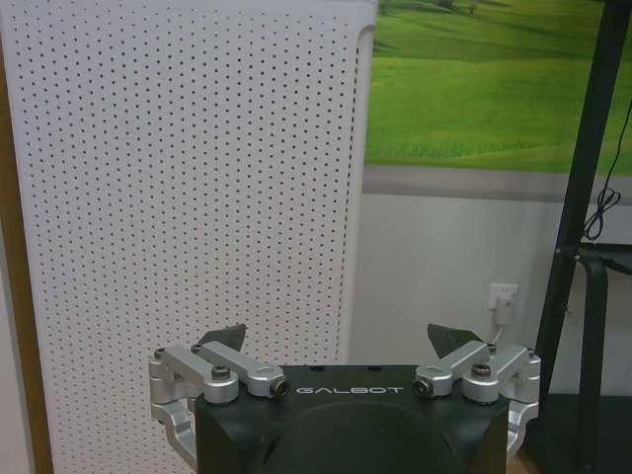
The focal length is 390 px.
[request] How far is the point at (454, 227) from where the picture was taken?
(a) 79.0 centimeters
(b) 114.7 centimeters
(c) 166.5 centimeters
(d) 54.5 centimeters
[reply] b
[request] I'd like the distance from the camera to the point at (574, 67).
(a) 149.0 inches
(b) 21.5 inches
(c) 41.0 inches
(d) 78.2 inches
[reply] c
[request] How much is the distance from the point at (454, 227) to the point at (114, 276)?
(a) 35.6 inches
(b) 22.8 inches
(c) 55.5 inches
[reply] a
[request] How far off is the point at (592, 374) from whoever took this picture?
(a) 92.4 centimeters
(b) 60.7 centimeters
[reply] a
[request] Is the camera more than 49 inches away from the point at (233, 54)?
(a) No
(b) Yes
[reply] a
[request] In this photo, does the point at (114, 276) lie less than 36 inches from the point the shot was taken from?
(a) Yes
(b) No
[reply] a
